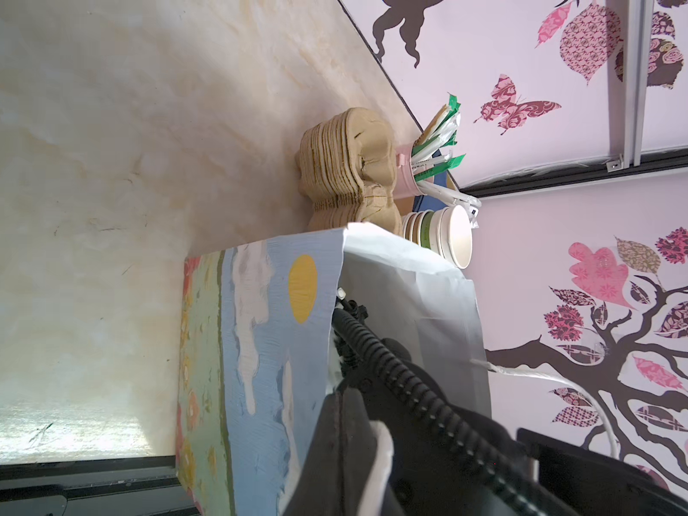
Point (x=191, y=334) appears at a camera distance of 28 cm.
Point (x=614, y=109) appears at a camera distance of 67 cm.
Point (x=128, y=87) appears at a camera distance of 28 cm.
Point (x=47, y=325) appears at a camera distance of 24 cm.
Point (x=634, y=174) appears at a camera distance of 75 cm.
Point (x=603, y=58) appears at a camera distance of 58 cm.
